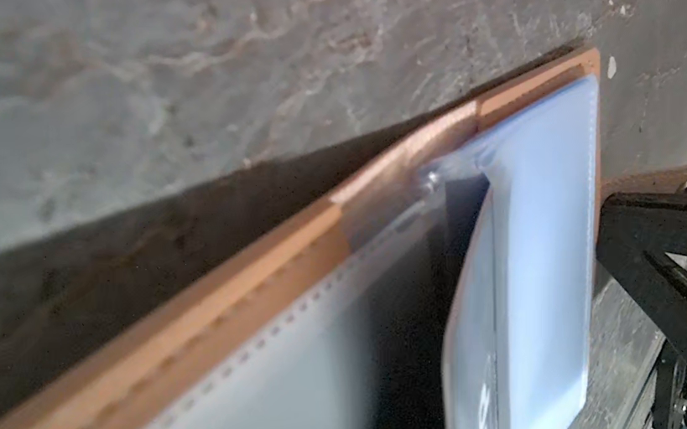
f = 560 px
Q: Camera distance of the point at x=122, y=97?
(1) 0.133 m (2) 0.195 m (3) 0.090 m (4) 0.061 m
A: 4
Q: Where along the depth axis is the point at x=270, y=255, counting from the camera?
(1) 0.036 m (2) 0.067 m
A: 2
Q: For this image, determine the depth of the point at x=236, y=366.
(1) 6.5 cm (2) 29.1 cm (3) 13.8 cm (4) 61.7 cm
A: 1
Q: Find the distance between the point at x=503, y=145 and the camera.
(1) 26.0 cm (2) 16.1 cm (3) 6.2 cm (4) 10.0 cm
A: 4
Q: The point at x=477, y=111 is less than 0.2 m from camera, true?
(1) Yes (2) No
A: 1
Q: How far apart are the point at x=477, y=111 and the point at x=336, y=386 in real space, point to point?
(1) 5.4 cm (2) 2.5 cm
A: 1
